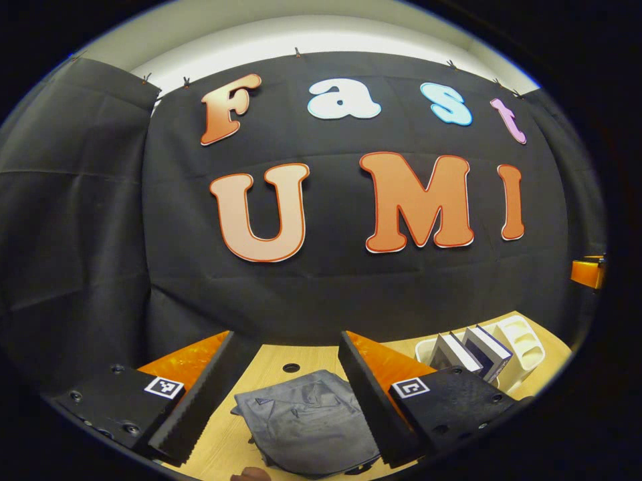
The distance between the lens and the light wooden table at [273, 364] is 0.617 m.
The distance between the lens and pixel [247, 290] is 0.654 m.
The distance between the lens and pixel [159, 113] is 0.568 m.
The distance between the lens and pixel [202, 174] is 0.609 m.
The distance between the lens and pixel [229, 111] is 0.586 m.
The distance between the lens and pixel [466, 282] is 0.636 m.
